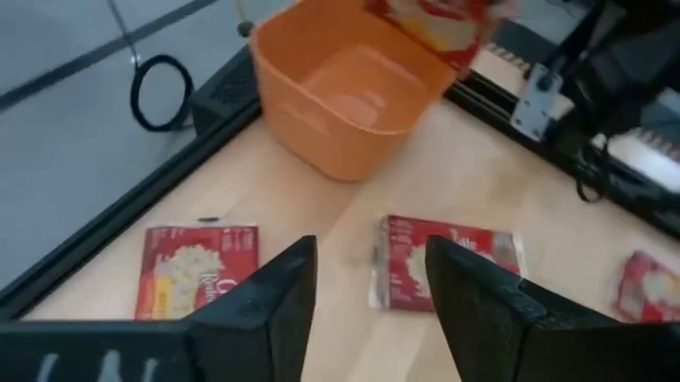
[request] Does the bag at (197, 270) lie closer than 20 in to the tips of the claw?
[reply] Yes.
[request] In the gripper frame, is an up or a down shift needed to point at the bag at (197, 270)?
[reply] Down.
